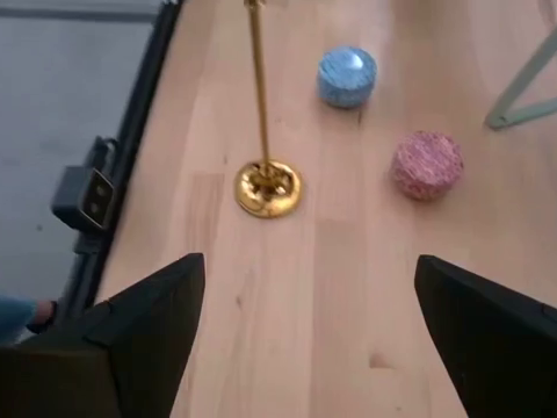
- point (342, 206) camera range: 36.6 cm
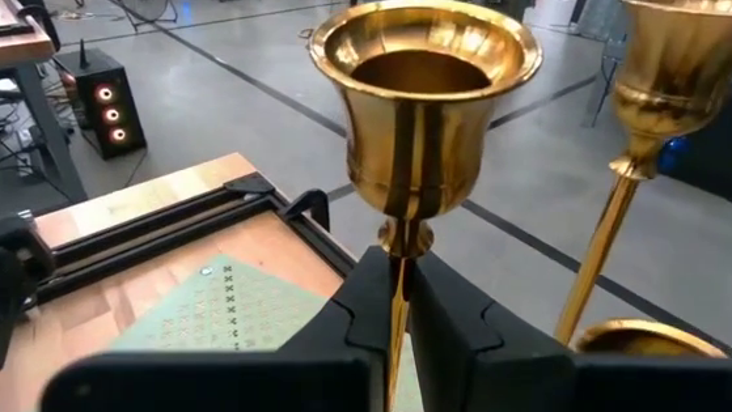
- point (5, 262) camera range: 30.3 cm
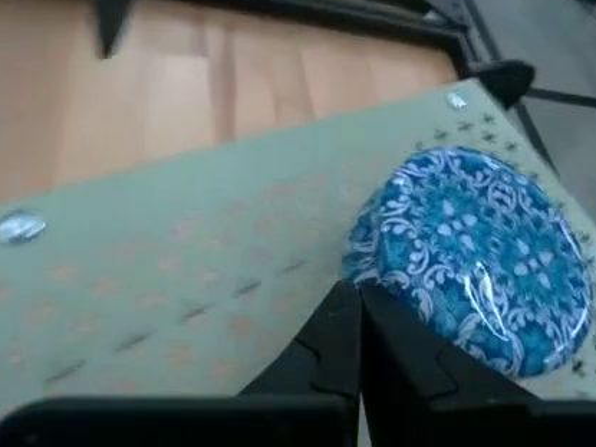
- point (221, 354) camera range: 11.6 cm
